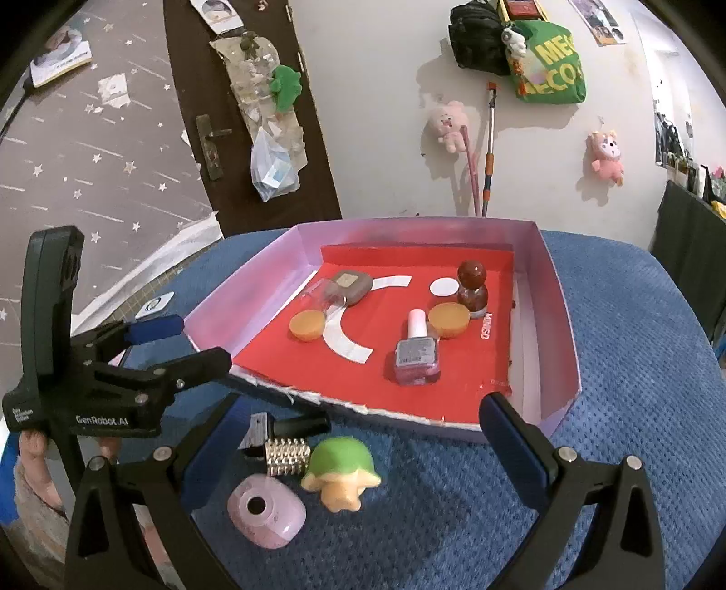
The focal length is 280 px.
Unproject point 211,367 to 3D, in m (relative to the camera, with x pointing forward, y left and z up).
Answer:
(0.141, 0.088, -0.030)

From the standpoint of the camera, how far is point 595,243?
12.58 inches

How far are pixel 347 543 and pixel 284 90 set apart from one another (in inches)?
53.03

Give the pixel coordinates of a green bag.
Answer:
[551,68]

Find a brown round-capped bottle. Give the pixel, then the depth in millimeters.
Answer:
[472, 291], 238 millimeters

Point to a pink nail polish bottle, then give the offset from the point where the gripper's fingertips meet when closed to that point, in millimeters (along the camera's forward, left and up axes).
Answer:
(416, 354), offset (78, -39, 7)

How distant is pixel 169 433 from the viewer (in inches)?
8.29

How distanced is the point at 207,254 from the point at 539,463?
2.445 ft

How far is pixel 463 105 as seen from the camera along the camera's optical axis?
0.916 meters

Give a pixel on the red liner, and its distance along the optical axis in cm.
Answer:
(454, 377), 20.5 cm

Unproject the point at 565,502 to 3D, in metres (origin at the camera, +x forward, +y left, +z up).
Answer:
(0.043, -0.050, -0.046)

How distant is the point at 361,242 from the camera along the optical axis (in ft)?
1.162

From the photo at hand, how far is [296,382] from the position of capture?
23.5cm

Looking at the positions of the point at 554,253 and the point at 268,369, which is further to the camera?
the point at 554,253

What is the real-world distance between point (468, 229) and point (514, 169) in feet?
3.548

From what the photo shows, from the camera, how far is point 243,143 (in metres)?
0.864

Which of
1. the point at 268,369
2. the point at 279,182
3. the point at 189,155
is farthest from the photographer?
the point at 279,182

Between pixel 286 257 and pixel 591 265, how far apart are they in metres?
0.423

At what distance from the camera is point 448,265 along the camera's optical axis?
12.48 inches

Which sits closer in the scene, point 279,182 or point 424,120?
point 279,182

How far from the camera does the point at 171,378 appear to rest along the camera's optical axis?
11.6cm
